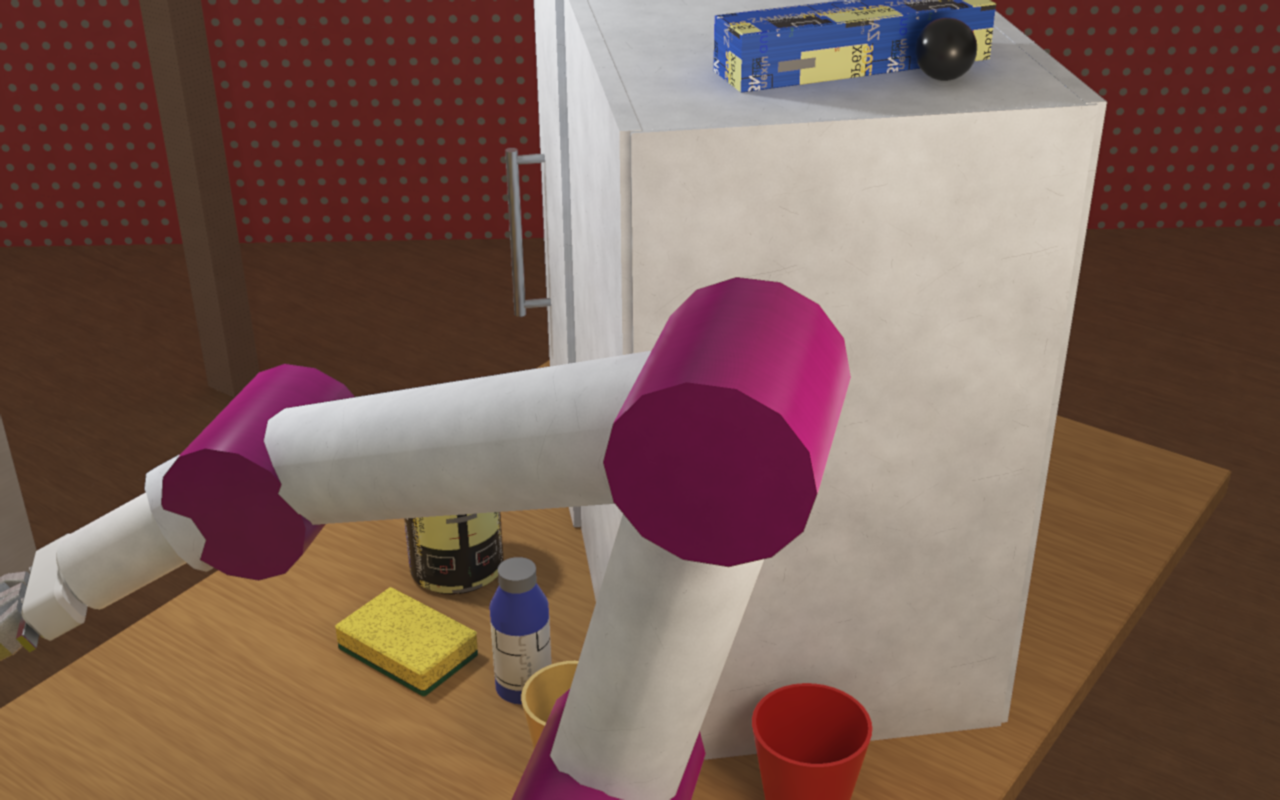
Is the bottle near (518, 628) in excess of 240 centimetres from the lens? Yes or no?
No.
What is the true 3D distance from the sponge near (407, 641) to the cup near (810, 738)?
34.9 centimetres.
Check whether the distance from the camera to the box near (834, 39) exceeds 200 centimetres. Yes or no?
No.
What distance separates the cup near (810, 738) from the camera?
114.3 centimetres.
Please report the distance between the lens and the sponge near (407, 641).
125.6 centimetres.
